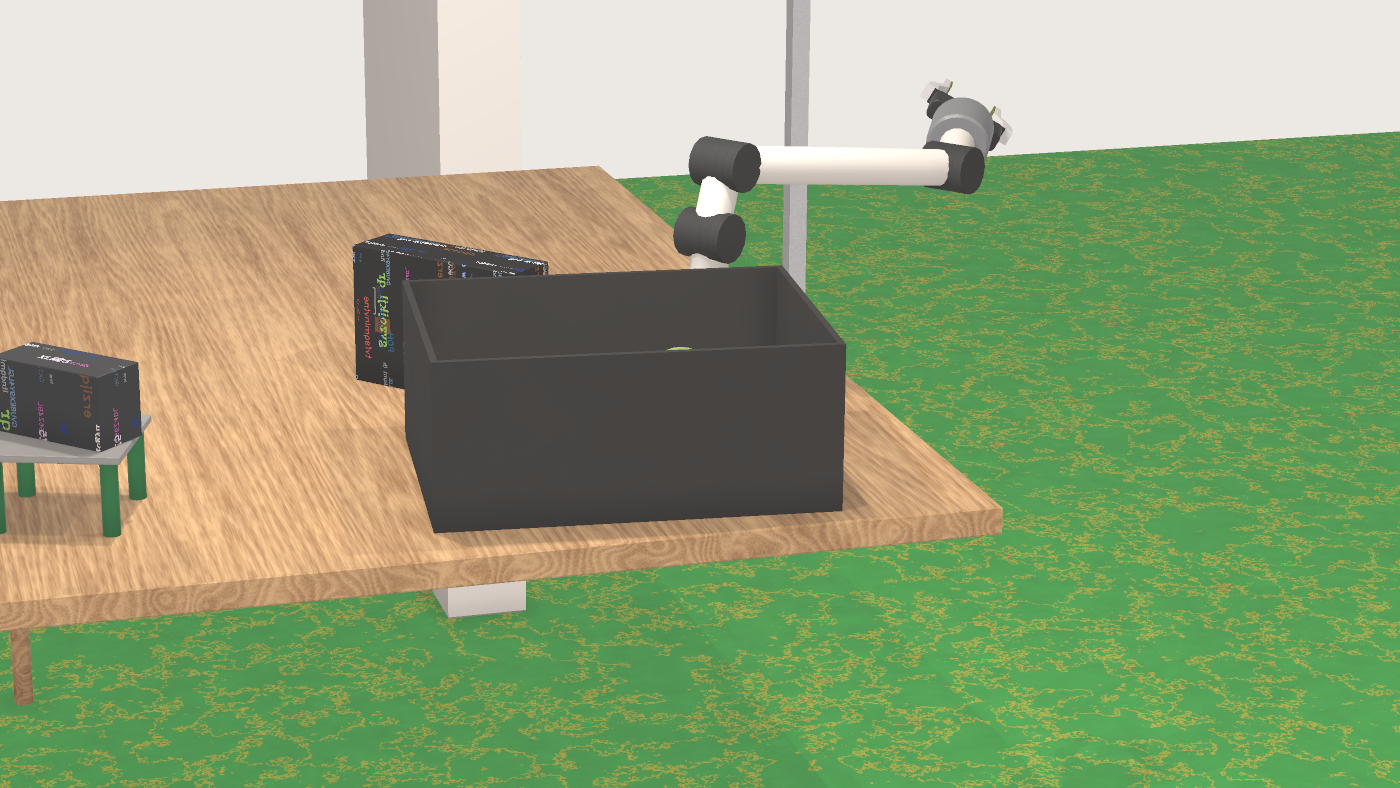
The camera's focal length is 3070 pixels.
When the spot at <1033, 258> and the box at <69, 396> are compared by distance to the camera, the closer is the box at <69, 396>.
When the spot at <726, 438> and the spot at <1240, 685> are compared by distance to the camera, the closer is the spot at <726, 438>.
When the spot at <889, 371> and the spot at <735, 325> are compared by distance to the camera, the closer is the spot at <735, 325>.
